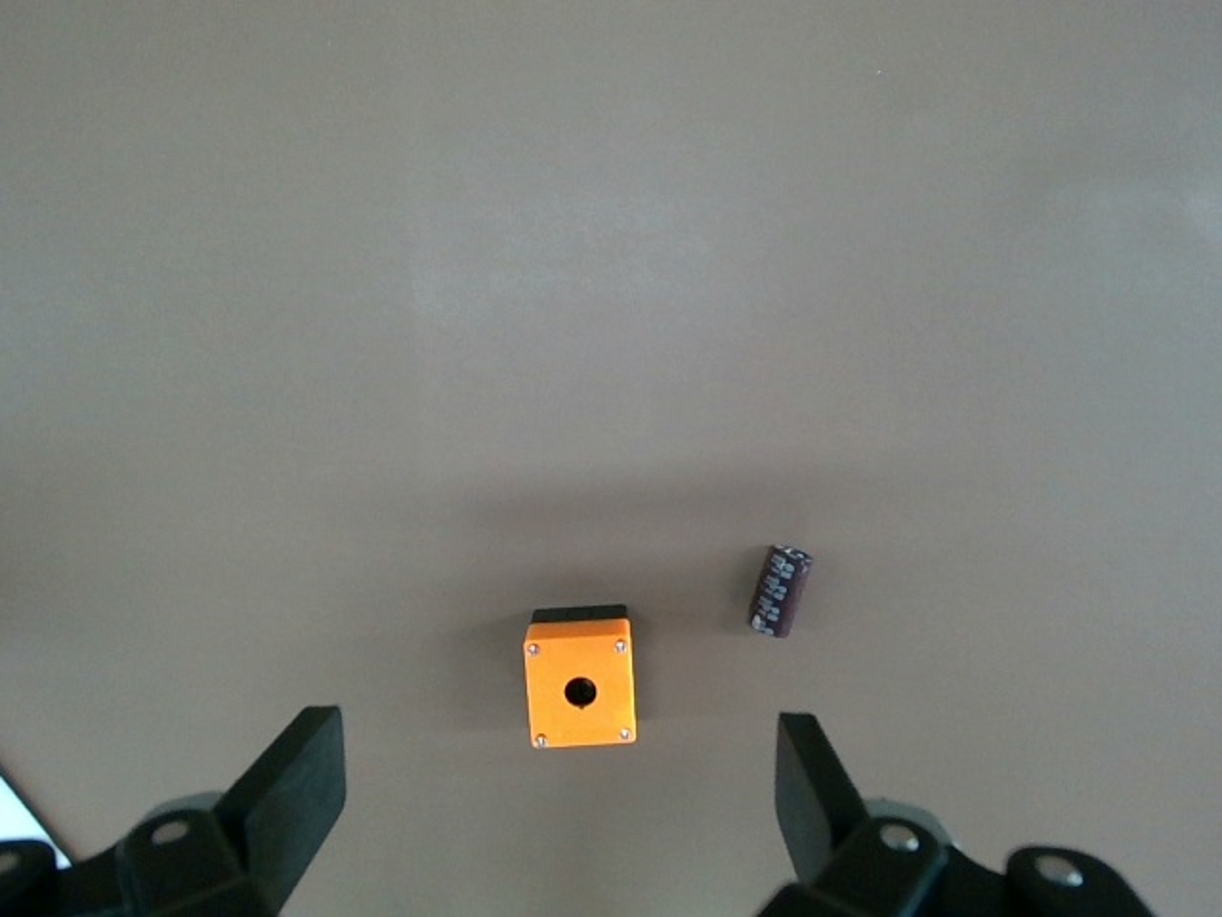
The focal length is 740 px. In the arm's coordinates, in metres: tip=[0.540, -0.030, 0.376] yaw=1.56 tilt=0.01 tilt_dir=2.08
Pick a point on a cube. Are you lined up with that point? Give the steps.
Cube: at (581, 682)
Spot straight below the gripper: (593, 484)
Gap right in the picture ≈ -0.011 m
Gap up in the picture ≈ -0.135 m
Picture right, in the arm's axes = (cos(yaw), sin(yaw)) = (cos(1.56), sin(1.56)) = (0.011, 1.000)
Picture up, in the arm's axes = (-sin(yaw), cos(yaw)) = (-1.000, 0.011)
Move = gap right * picture right + gap up * picture up = -0.011 * (0.011, 1.000) + (-0.135) * (-1.000, 0.011) = (0.135, -0.012) m
Goal = tip + move = (0.540, -0.030) + (0.135, -0.012) = (0.675, -0.042) m
Length of the move = sqrt(0.135^2 + (-0.012)^2) = 0.136 m
Lined up (within 0.02 m)? 0.136 >= 0.02, so no
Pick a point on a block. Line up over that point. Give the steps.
Block: at (778, 591)
Spot straight below the gripper: (593, 484)
Gap right in the picture ≈ 0.132 m
Gap up in the picture ≈ -0.077 m
Picture right, in the arm's axes = (cos(yaw), sin(yaw)) = (cos(1.56), sin(1.56)) = (0.011, 1.000)
Picture up, in the arm's axes = (-sin(yaw), cos(yaw)) = (-1.000, 0.011)
Move = gap right * picture right + gap up * picture up = 0.132 * (0.011, 1.000) + (-0.077) * (-1.000, 0.011) = (0.078, 0.131) m
Goal = tip + move = (0.540, -0.030) + (0.078, 0.131) = (0.618, 0.101) m
Length of the move = sqrt(0.078^2 + 0.131^2) = 0.152 m
Lined up already (within 0.02 m)? 0.152 >= 0.02, so no
